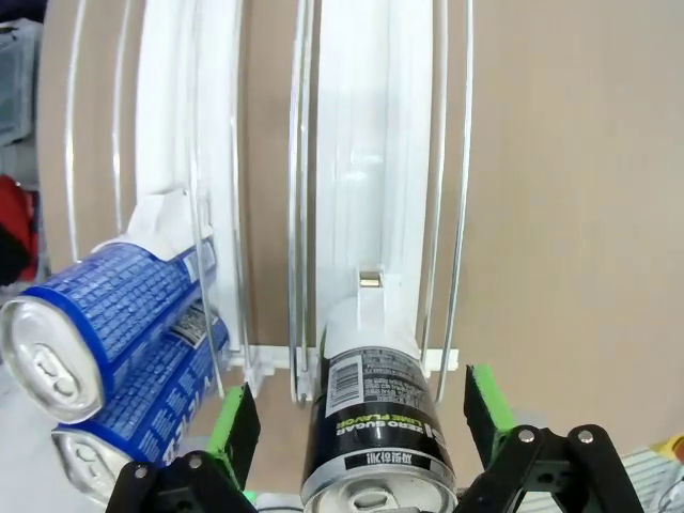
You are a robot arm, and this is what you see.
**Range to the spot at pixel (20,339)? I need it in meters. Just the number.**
0.10

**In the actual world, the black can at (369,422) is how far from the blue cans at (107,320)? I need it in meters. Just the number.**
0.10

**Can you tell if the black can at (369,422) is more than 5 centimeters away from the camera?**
Yes.

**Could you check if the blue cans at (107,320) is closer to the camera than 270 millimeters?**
Yes.

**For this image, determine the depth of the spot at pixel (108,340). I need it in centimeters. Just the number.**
11

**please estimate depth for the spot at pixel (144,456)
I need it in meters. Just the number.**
0.12

